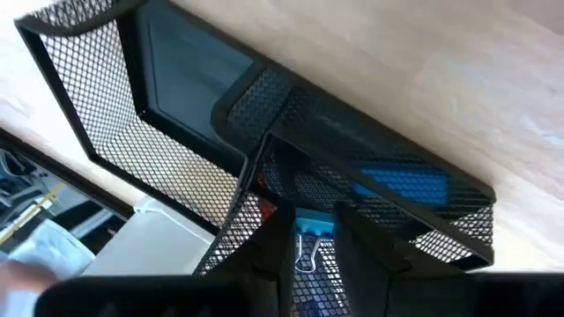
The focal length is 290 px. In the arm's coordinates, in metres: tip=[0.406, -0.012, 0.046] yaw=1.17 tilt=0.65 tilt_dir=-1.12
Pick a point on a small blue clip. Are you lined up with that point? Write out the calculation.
Small blue clip: pixel (312, 231)
Going straight down, the gripper lands at: (310, 211)
Offset right in the image ≈ 0.004 m
Offset up in the image ≈ -0.001 m
Image right, in the arm's axes = (cos(yaw), sin(yaw)) = (cos(1.17), sin(1.17)) = (0.390, 0.921)
Image up, in the arm's axes = (-sin(yaw), cos(yaw)) = (-0.921, 0.390)
Move = offset right × image right + offset up × image up = 0.004 × (0.390, 0.921) + (-0.001) × (-0.921, 0.390) = (0.002, 0.003) m
Target = tip + move = (0.406, -0.012) + (0.002, 0.003) = (0.408, -0.009) m
Length of the move = √(0.002² + 0.003²) = 0.004 m
Lined up (within 0.02 m)? 0.004 < 0.02, so yes
